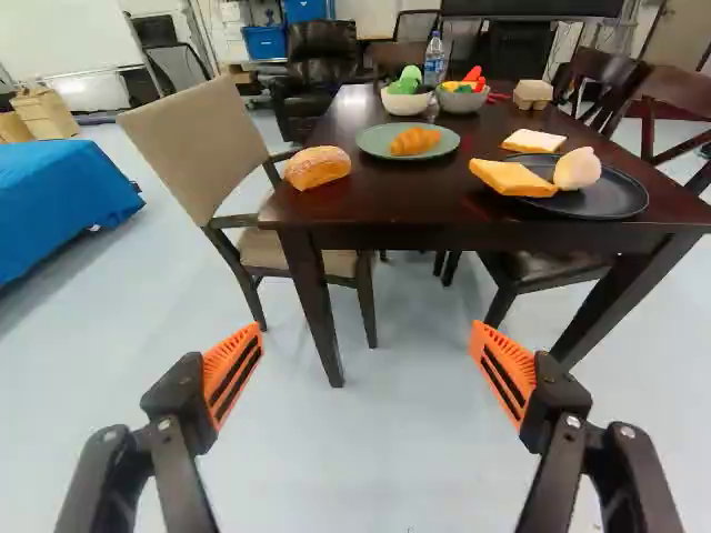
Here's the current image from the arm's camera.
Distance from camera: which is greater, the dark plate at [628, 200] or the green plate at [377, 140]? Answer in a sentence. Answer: Checking the dark plate at [628, 200] against the green plate at [377, 140], the farther from the camera turns out to be the green plate.
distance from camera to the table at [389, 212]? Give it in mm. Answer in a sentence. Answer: The camera is separated from the table at [389, 212] by 447 mm.
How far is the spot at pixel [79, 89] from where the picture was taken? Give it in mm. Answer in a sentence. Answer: The estimated depth of the spot at pixel [79, 89] from the camera is 3713 mm.
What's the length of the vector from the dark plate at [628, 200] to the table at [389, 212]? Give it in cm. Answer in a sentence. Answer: The table at [389, 212] lies at a distance from the dark plate at [628, 200] of about 39.6 cm.
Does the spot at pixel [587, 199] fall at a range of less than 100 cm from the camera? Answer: yes
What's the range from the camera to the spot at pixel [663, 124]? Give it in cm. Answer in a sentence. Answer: In this image, the depth of the spot at pixel [663, 124] is roughly 294.8 cm.
